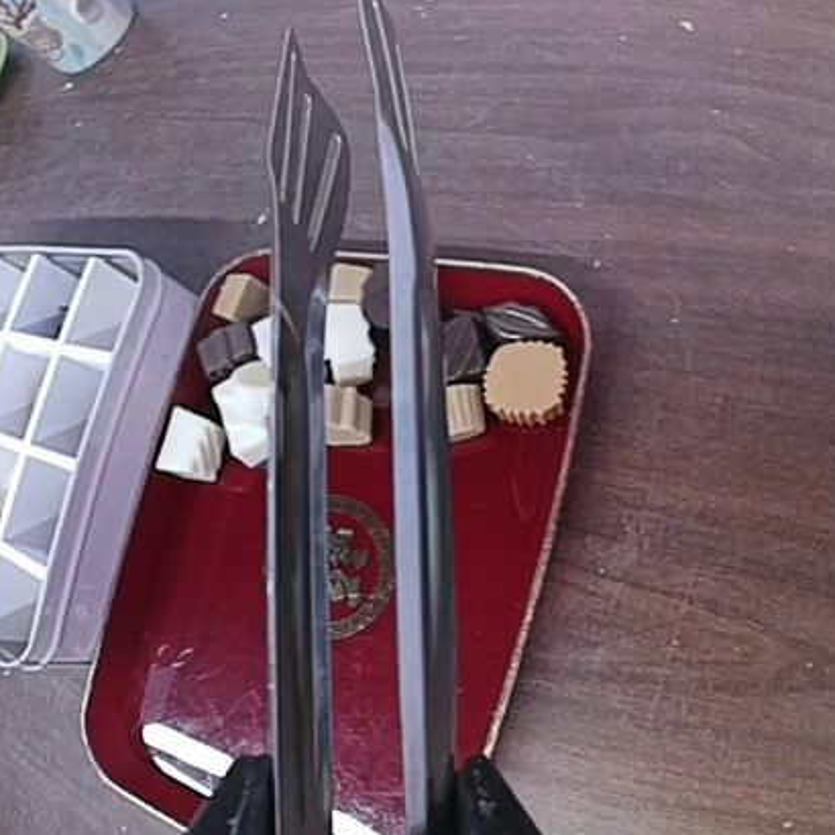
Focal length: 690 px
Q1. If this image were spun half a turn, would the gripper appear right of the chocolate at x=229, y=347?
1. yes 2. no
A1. 2

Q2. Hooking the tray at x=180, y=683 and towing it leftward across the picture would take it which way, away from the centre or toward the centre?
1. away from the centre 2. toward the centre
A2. 1

